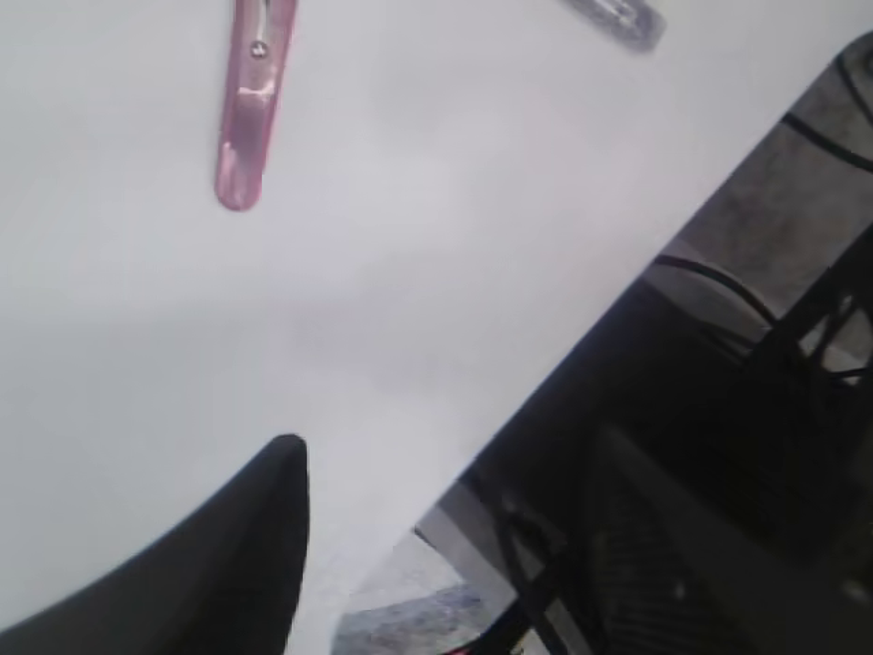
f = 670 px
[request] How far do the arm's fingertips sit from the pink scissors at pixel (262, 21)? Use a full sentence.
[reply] The gap from the gripper tips to the pink scissors at pixel (262, 21) is around 169 millimeters.
